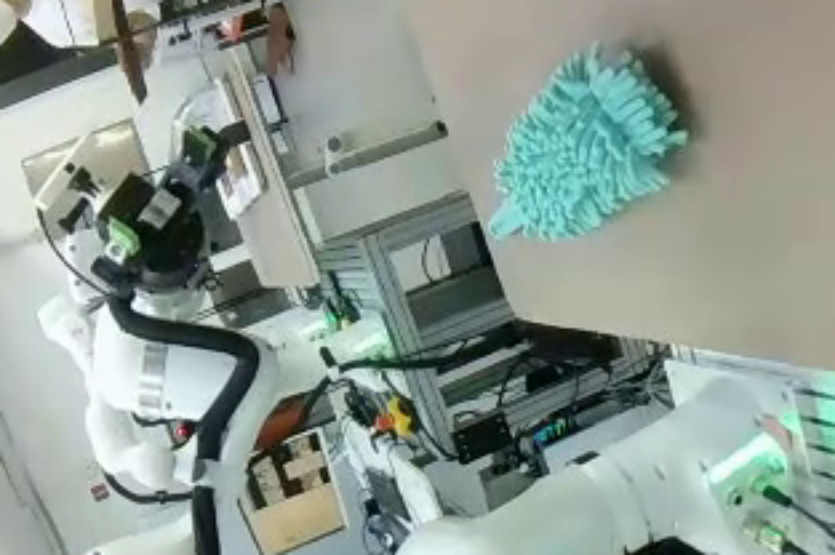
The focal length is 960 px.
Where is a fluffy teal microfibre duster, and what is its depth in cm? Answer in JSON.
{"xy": [593, 142], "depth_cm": 68.0}
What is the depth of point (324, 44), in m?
4.327
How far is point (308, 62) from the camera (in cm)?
470.4
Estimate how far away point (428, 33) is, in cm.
99.1
